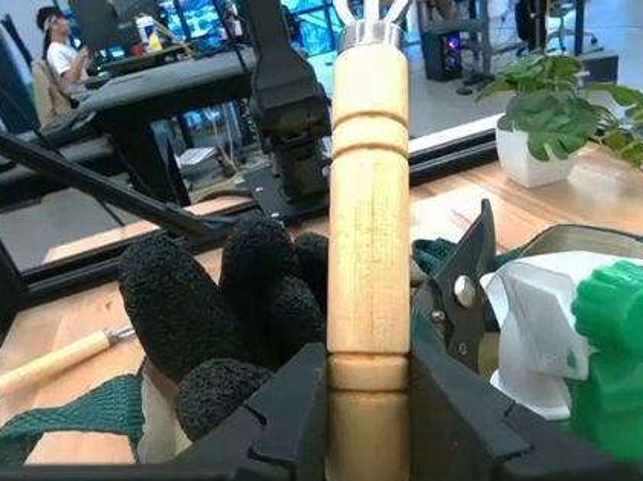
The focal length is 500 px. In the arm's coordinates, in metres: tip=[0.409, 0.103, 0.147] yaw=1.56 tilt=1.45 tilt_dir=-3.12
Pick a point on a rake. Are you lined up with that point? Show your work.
Rake: pixel (368, 229)
Where the gripper would land if lowered straight down: (367, 363)
Error right in the image ≈ 0.006 m
Error up in the image ≈ 0.008 m
Image right, in the arm's axes = (cos(yaw), sin(yaw)) = (cos(1.56), sin(1.56)) = (0.011, 1.000)
Image up, in the arm's axes = (-sin(yaw), cos(yaw)) = (-1.000, 0.011)
Move = error right × image right + error up × image up = 0.006 × (0.011, 1.000) + 0.008 × (-1.000, 0.011) = (-0.008, 0.006) m
Goal = tip + move = (0.409, 0.103) + (-0.008, 0.006) = (0.401, 0.109) m
Distance to move = √((-0.008)² + 0.006²) = 0.010 m
Lined up (within 0.02 m)? 0.010 < 0.02, so yes
